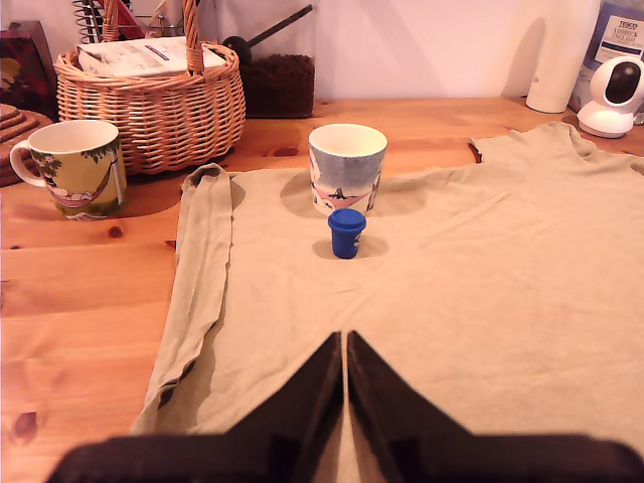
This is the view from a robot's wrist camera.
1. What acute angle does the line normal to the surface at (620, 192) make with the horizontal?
88 deg.
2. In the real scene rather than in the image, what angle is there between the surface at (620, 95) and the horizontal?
87 deg.
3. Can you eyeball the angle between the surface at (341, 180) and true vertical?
5 deg.
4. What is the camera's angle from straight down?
54 deg.
